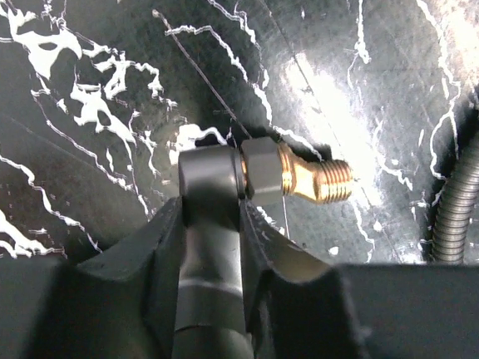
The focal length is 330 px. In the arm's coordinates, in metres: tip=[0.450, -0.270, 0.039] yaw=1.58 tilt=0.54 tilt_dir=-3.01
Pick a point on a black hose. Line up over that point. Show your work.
Black hose: pixel (461, 188)
Going straight down, the gripper lands at: (210, 204)
Error right in the picture ≈ 0.119 m
Error up in the picture ≈ 0.006 m
Picture right, in the arm's axes = (cos(yaw), sin(yaw)) = (cos(1.58), sin(1.58)) = (-0.009, 1.000)
Picture up, in the arm's axes = (-sin(yaw), cos(yaw)) = (-1.000, -0.009)
Move = error right × picture right + error up × picture up = 0.119 × (-0.009, 1.000) + 0.006 × (-1.000, -0.009) = (-0.007, 0.119) m
Goal = tip + move = (0.450, -0.270) + (-0.007, 0.119) = (0.443, -0.151) m
Length of the move = √((-0.007)² + 0.119²) = 0.119 m
Already lined up (within 0.02 m)? 0.119 ≥ 0.02, so no
